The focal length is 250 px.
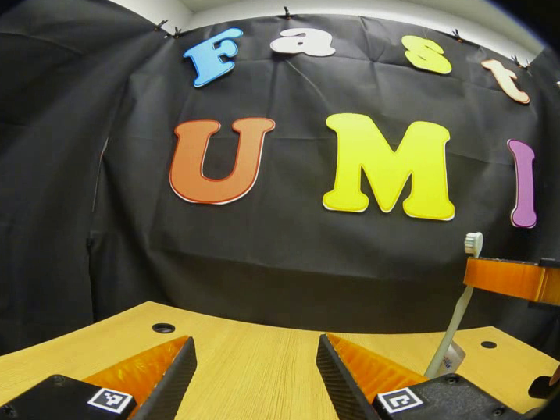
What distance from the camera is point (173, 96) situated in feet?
2.270

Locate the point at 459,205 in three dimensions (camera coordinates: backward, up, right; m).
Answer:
(-0.527, 0.028, 0.466)

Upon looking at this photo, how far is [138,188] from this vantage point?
0.603 m

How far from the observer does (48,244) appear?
421mm

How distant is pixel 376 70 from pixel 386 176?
0.413m

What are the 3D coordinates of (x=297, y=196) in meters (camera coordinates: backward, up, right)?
(-0.590, 0.037, 0.043)

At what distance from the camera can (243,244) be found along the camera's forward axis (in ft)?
1.893

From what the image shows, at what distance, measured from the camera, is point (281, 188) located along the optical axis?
1.967ft

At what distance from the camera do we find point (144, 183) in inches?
24.00

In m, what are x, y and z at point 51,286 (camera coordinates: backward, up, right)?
(-0.410, -0.202, -0.589)

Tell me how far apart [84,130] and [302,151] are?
2.040 ft

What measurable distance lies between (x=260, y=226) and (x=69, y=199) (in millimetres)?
527

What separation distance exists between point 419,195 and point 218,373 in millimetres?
602

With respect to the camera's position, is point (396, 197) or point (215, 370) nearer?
point (215, 370)

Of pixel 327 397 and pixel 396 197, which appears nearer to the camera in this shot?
pixel 327 397

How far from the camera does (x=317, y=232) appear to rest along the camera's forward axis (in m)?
0.565

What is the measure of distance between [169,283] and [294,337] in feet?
1.158

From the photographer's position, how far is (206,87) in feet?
2.304

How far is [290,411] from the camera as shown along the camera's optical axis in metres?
0.221

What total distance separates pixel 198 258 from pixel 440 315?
2.162ft
